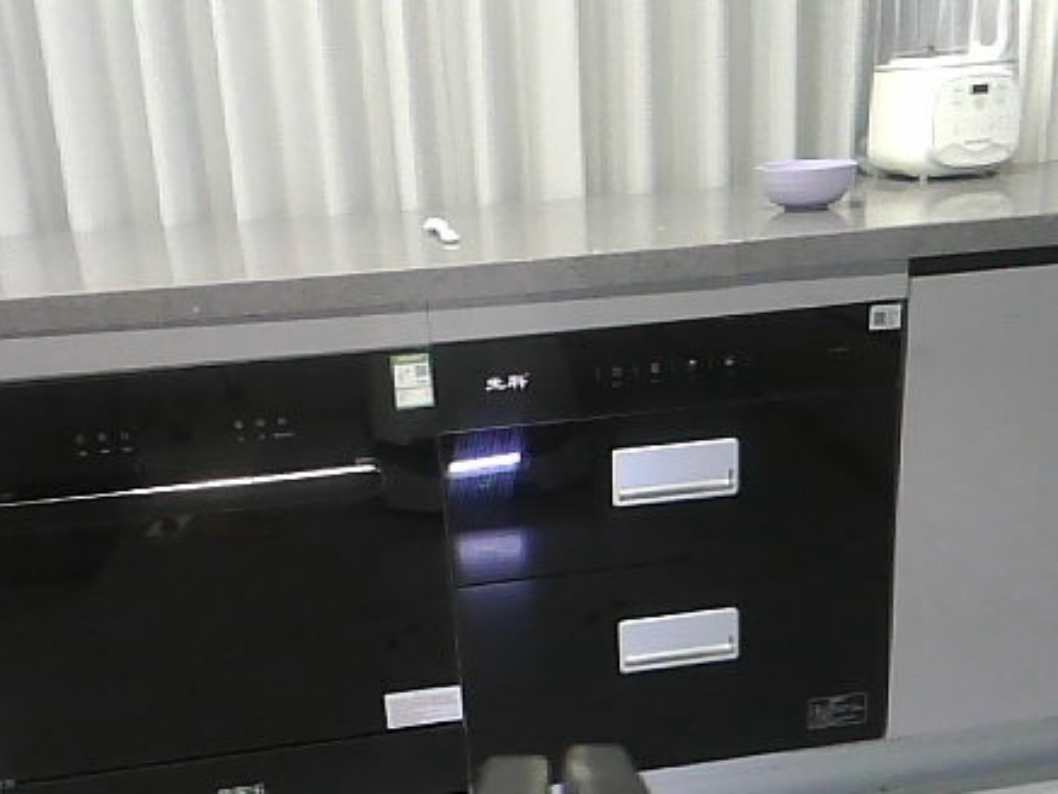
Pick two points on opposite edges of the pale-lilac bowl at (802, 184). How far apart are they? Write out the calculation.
True size: about 11.7 cm
Opposite edges: (764, 187), (854, 182)
Size in pixels = sqrt((854 - 764)^2 + (187 - 182)^2) = 90 px
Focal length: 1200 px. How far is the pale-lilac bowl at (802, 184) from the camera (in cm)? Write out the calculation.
Depth = focal length * true size / size in pixels = 1200 * 11.7 / 90 = 156.0 cm
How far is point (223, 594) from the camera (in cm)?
146.7
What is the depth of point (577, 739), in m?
1.637
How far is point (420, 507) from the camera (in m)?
1.474
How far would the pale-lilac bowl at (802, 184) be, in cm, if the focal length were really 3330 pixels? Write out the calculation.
Depth = focal length * true size / size in pixels = 3330 * 11.7 / 90 = 432.9 cm
